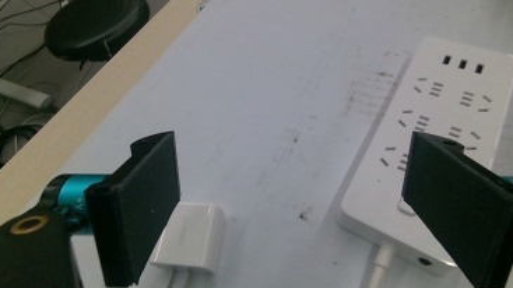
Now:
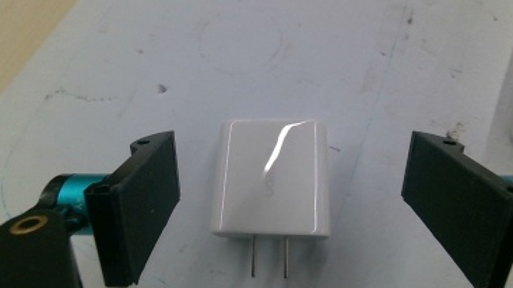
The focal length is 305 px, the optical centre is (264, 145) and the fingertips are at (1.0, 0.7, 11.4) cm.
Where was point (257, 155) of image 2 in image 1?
[179, 221]
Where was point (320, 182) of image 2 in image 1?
[208, 239]
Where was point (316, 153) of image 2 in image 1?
[209, 223]
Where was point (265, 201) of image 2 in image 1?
[177, 247]
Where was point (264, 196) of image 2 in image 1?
[177, 245]
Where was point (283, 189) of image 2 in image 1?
[187, 242]
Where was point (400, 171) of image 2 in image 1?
[269, 235]
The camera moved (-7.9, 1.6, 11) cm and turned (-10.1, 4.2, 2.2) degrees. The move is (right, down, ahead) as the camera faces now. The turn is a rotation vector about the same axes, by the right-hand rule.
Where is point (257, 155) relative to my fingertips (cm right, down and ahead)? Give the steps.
Same point in image 1: (179, 221)
Lens distortion: small
Corrected for the turn = (179, 221) rotated by (10.1, -4.2, -2.2) degrees = (159, 170)
Parallax in x = 159 - 257 = -98 px
Pixels from centre = 159 - 264 = -105 px
Depth = (focal length * move right - pixels from centre * move ahead) / parallax = (305 * (-7.9) - (-105) * 11) / (-98) = (-2409.5 - (-1155)) / (-98) = -1254.5 / (-98) = 12.8 cm
Right of the camera = (x - centre x) * depth / focal length = (257 - 264) * 12.8 / 305 = -0.3 cm
Down from the camera = (y - centre y) * depth / focal length = (155 - 145) * 12.8 / 305 = 0.4 cm
Offset = (right, down, depth) - fingertips = (-0.3, 0.4, 12.8) - (1.0, 0.7, 11.4) = (-1.3, -0.3, 1.4) cm
Between the fingers? maybe
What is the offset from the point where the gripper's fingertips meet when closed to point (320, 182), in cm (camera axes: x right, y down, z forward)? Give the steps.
Same point in image 1: (208, 239)
Lens distortion: small
Corrected for the turn = (208, 239) rotated by (10.1, -4.2, -2.2) degrees = (190, 186)
Parallax in x = 190 - 320 = -130 px
Pixels from centre = 190 - 264 = -74 px
Depth = (focal length * move right - pixels from centre * move ahead) / parallax = (305 * (-7.9) - (-74) * 11) / (-130) = (-2409.5 - (-814)) / (-130) = -1595.5 / (-130) = 12.3 cm
Right of the camera = (x - centre x) * depth / focal length = (320 - 264) * 12.3 / 305 = 2.3 cm
Down from the camera = (y - centre y) * depth / focal length = (182 - 145) * 12.3 / 305 = 1.5 cm
Offset = (right, down, depth) - fingertips = (2.3, 1.5, 12.3) - (1.0, 0.7, 11.4) = (1.3, 0.8, 0.9) cm
Between the fingers? maybe
